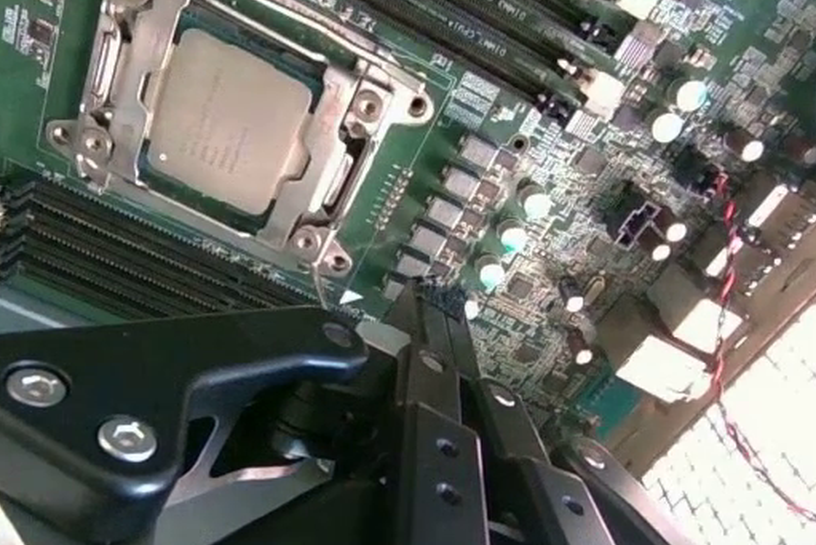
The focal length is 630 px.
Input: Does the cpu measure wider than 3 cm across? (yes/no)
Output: Yes
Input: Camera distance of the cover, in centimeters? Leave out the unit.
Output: 17.9
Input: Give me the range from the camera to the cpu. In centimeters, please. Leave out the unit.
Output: 17.9
